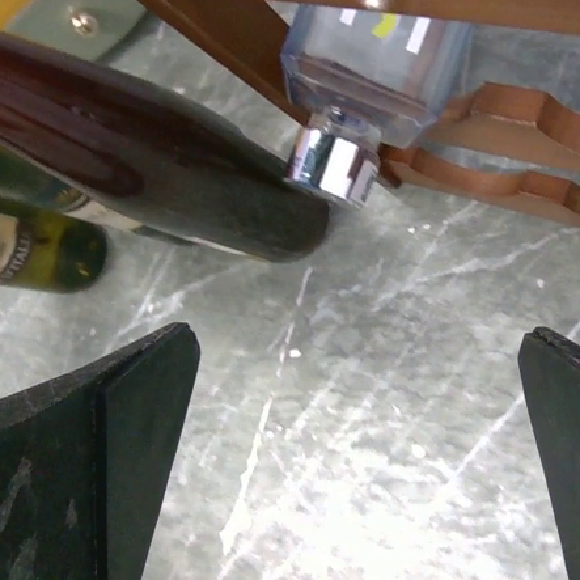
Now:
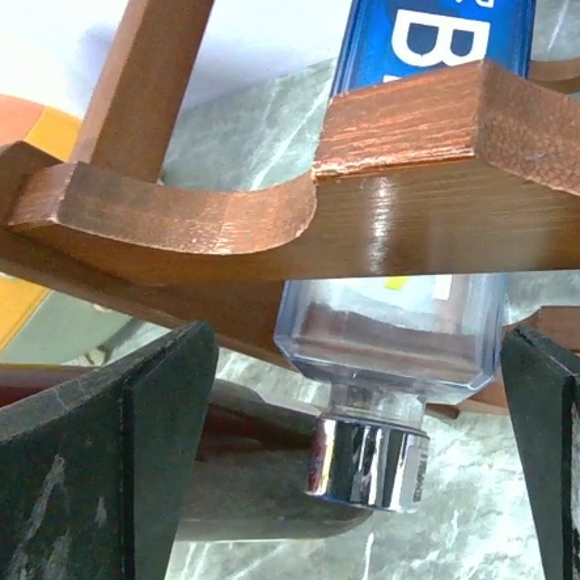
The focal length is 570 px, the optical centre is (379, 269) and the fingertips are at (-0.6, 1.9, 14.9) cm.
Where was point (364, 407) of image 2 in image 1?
[339, 124]
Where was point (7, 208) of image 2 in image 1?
out of view
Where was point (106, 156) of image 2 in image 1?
out of view
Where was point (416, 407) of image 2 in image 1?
[376, 135]
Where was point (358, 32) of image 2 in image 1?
out of view
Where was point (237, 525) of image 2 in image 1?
[202, 227]
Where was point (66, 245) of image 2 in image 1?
out of view
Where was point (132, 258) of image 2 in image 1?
out of view
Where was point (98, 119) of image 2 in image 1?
out of view
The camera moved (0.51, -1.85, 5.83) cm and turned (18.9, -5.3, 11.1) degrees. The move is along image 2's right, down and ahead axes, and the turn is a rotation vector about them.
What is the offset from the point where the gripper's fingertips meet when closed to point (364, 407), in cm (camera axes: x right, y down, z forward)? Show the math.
Match in image 1: (339, 124)
Lens distortion: small
With the camera's turn undone = (339, 124) rotated by (-18.9, 5.3, -11.1) degrees = (384, 319)
Shift in y = 319 − 407 = -88 px
Pixels from centre = 319 − 269 = 50 px
Depth = (focal length × move down − pixels from centre × move ahead) / shift = (570 × (-1.85) − 50 × 5.83) / (-88) = (-1054.5 − 291.5) / (-88) = -1346 / (-88) = 15.3 cm
Right of the camera = (x − centre x) × depth / focal length = (364 − 379) × 15.3 / 570 = -0.4 cm
Down from the camera = (y − centre y) × depth / focal length = (407 − 269) × 15.3 / 570 = 3.7 cm
Offset = (right, down, depth) − fingertips = (-0.4, 3.7, 15.3) − (-0.6, 1.9, 14.9) = (0.2, 1.8, 0.4) cm
Between the fingers? maybe
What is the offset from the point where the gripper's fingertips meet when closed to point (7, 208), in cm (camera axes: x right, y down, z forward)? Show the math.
Match in image 1: out of view, so can't triangulate
Depth ≈ 13.1 cm
Right of the camera ≈ -8.7 cm
Down from the camera ≈ -1.4 cm
Offset = (right, down, depth) − fingertips = (-8.7, -1.4, 13.1) − (-0.6, 1.9, 14.9) = (-8.1, -3.3, -1.8) cm
Between the fingers? no
